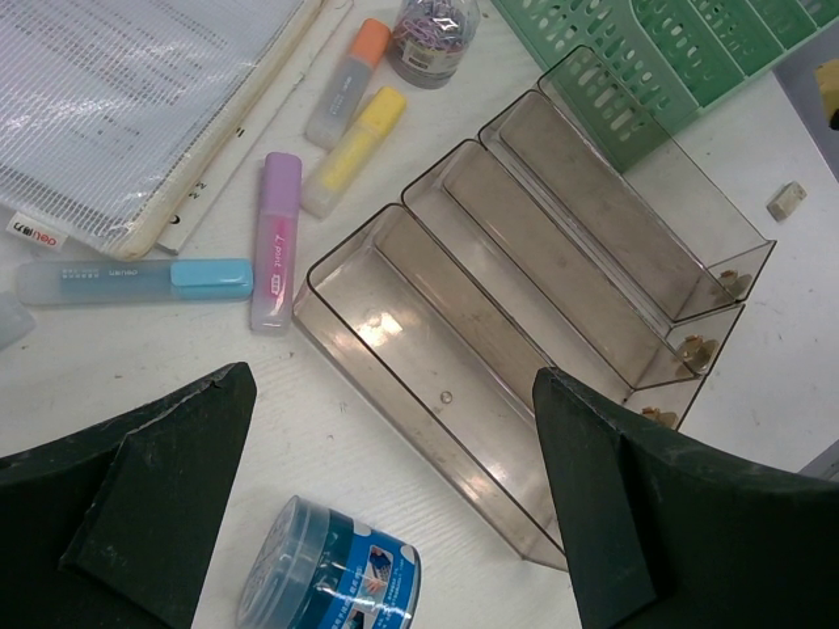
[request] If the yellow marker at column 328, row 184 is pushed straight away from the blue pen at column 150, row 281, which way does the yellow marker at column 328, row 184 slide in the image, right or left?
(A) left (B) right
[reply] (B)
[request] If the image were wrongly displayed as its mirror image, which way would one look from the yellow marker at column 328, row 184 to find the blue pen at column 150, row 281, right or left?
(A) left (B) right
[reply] (B)
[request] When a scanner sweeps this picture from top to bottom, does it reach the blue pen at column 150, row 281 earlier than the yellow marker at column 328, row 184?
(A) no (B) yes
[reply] (A)
